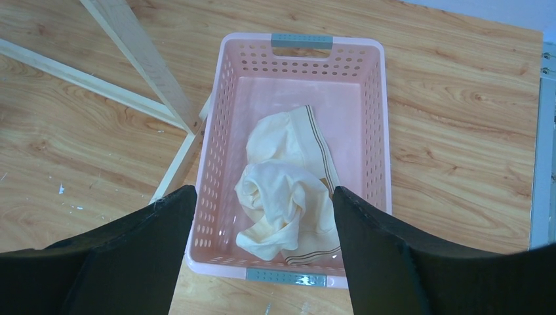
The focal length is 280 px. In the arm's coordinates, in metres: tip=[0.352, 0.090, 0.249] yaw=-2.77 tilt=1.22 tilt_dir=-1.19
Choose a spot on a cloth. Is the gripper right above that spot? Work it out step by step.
Cloth: at (288, 182)
Where the gripper would land: (273, 222)
Gap right in the image ≈ 0.015 m
Gap up in the image ≈ 0.038 m
Image right, in the arm's axes = (cos(yaw), sin(yaw)) = (cos(-2.77), sin(-2.77)) = (-0.932, -0.363)
Image up, in the arm's axes = (-sin(yaw), cos(yaw)) = (0.363, -0.932)
Move = gap right · image right + gap up · image up = 0.015 · (-0.932, -0.363) + 0.038 · (0.363, -0.932) = (0.000, -0.041) m
New position = tip + move = (0.352, 0.090) + (0.000, -0.041) = (0.352, 0.049) m
Distance to move = √(0.000² + (-0.041)²) = 0.041 m
Lined up (within 0.02 m)? 0.041 ≥ 0.02, so no
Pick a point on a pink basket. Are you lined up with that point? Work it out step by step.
Pink basket: at (267, 83)
Where the gripper would land: (273, 222)
Gap right in the image ≈ -0.016 m
Gap up in the image ≈ 0.224 m
Image right, in the arm's axes = (cos(yaw), sin(yaw)) = (cos(-2.77), sin(-2.77)) = (-0.932, -0.363)
Image up, in the arm's axes = (-sin(yaw), cos(yaw)) = (0.363, -0.932)
Move = gap right · image right + gap up · image up = -0.016 · (-0.932, -0.363) + 0.224 · (0.363, -0.932) = (0.096, -0.203) m
New position = tip + move = (0.352, 0.090) + (0.096, -0.203) = (0.448, -0.113) m
Distance to move = √(0.096² + (-0.203)²) = 0.225 m
Lined up (within 0.02 m)? 0.225 ≥ 0.02, so no
